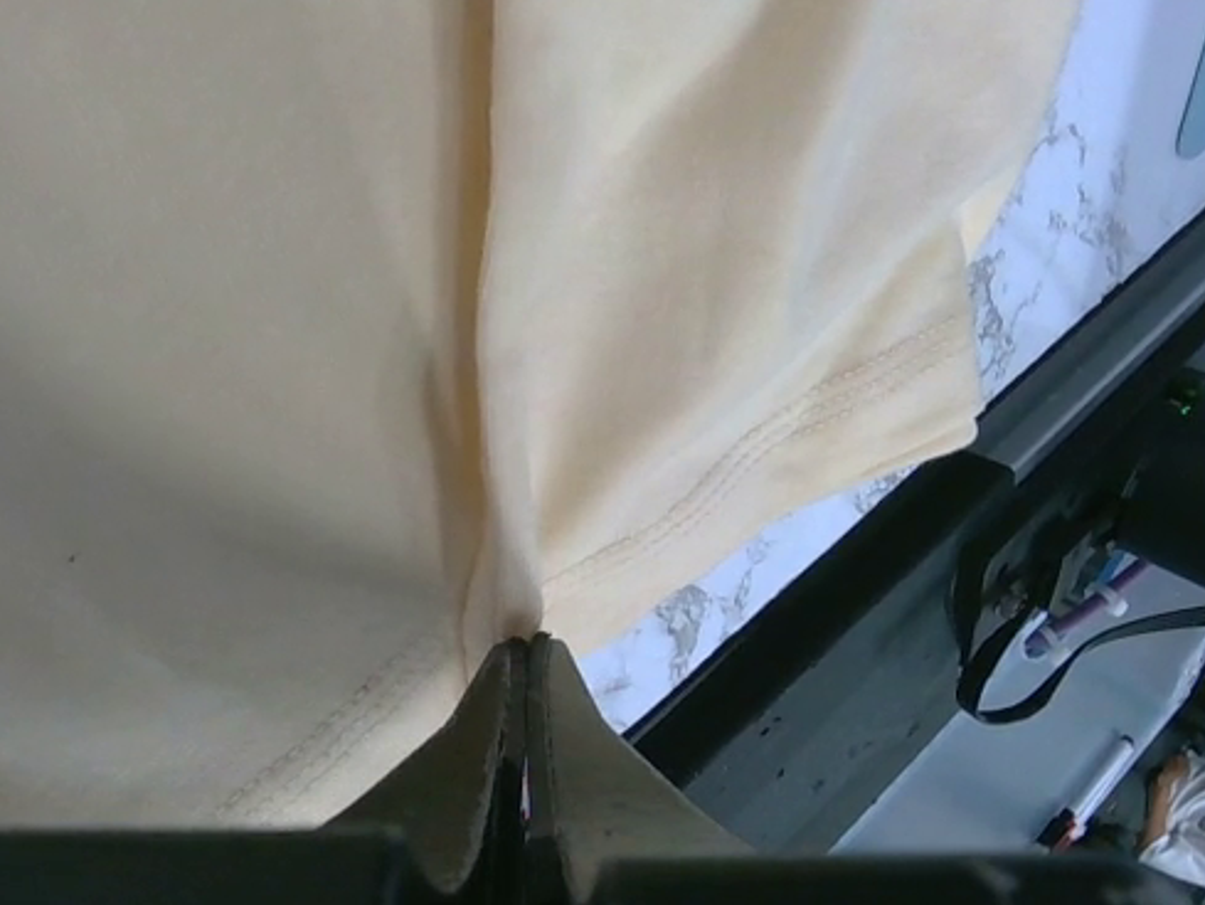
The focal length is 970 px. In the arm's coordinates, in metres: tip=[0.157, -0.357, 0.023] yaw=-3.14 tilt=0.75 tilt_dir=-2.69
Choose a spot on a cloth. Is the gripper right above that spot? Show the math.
Cloth: pixel (252, 331)
Where the gripper would land: (471, 622)
Offset right in the image ~ -0.029 m
Offset up in the image ~ 0.057 m
Image right, in the arm's axes = (cos(yaw), sin(yaw)) = (cos(-3.14), sin(-3.14)) = (-1.000, -0.002)
Image up, in the arm's axes = (-sin(yaw), cos(yaw)) = (0.002, -1.000)
Move = offset right * image right + offset up * image up = -0.029 * (-1.000, -0.002) + 0.057 * (0.002, -1.000) = (0.029, -0.057) m
New position = tip + move = (0.157, -0.357) + (0.029, -0.057) = (0.186, -0.414) m
Length of the move = sqrt(0.029**2 + (-0.057)**2) = 0.064 m
Lined up (within 0.02 m)? 0.064 >= 0.02, so no
